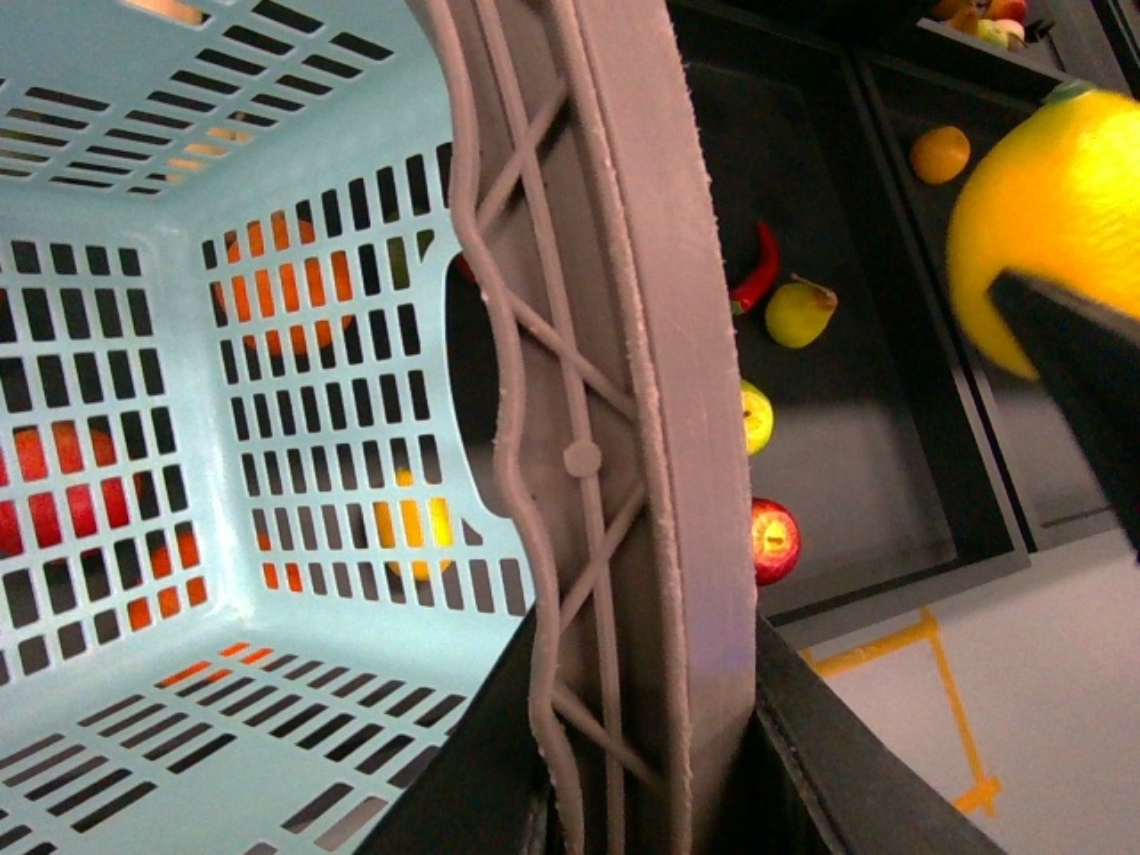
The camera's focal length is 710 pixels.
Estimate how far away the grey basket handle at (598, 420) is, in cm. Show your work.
Actual span ≈ 2.4 cm
Endpoints: (494, 438), (738, 397)
Span in the image = √((738 - 494)² + (438 - 397)²) = 247 px
Depth = focal length · actual span / span in the image = 710 · 2.4 / 247 = 6.9 cm
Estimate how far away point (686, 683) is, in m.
0.065
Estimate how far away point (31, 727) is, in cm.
27.9
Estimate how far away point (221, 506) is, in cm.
32.9
